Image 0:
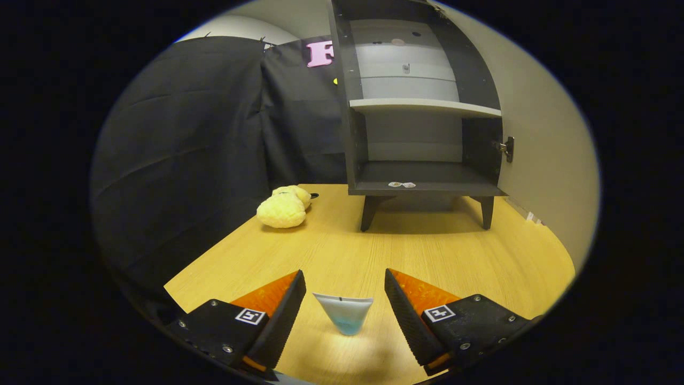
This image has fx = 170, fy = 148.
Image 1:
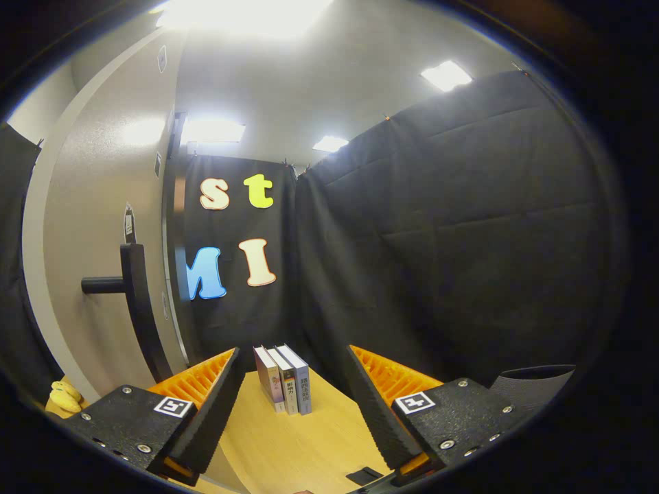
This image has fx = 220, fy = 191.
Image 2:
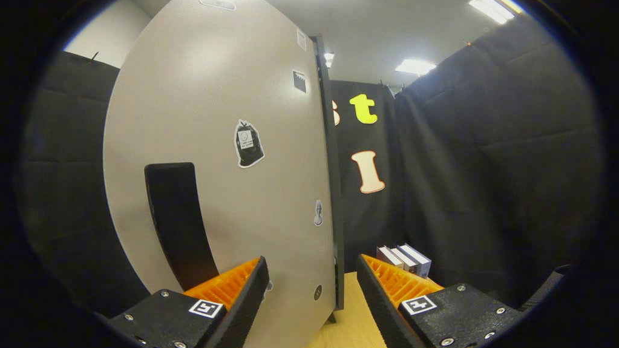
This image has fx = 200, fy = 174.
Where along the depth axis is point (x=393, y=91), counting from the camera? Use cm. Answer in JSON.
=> {"result_cm": 146.4}
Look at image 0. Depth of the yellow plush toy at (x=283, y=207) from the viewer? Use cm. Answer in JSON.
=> {"result_cm": 41.6}
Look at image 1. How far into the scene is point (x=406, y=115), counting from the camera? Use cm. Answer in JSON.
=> {"result_cm": 73.6}
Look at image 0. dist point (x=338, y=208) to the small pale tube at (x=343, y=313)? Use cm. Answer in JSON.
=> {"result_cm": 42.6}
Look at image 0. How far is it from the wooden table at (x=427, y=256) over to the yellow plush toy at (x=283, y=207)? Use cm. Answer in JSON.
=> {"result_cm": 34.9}
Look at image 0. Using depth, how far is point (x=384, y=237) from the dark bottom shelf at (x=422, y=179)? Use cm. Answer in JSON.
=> {"result_cm": 17.2}
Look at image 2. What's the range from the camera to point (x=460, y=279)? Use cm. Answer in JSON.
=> {"result_cm": 61.8}
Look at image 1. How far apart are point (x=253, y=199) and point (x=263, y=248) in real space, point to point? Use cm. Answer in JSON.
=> {"result_cm": 37.1}
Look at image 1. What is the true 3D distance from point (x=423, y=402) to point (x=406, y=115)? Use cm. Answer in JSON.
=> {"result_cm": 100.6}
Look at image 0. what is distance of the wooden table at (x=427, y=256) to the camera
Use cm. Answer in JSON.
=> {"result_cm": 28.5}
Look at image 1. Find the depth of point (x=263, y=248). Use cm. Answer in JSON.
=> {"result_cm": 126.4}
